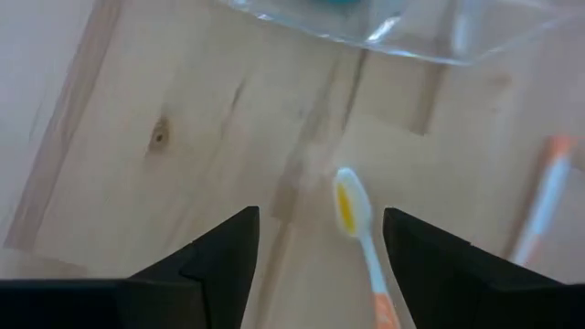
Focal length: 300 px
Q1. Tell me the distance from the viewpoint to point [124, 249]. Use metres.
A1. 0.138

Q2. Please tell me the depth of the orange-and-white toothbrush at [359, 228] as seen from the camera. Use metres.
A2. 0.153

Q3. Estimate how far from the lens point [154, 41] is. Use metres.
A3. 0.140

